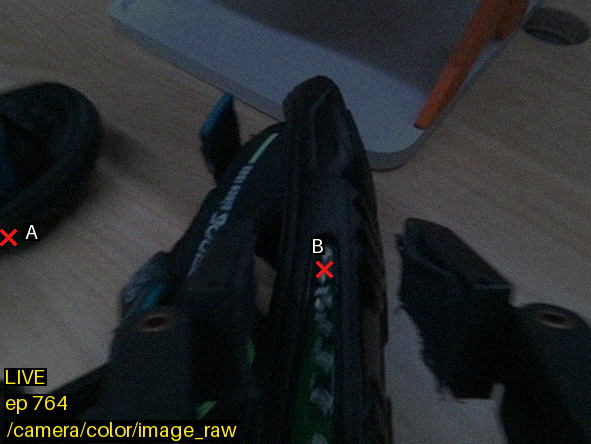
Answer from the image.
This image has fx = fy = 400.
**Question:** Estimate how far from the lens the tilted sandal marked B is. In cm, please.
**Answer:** 9.0 centimetres

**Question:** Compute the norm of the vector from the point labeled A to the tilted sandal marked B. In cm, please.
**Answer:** 16.0 centimetres

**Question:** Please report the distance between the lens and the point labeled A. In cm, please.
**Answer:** 17.8 centimetres

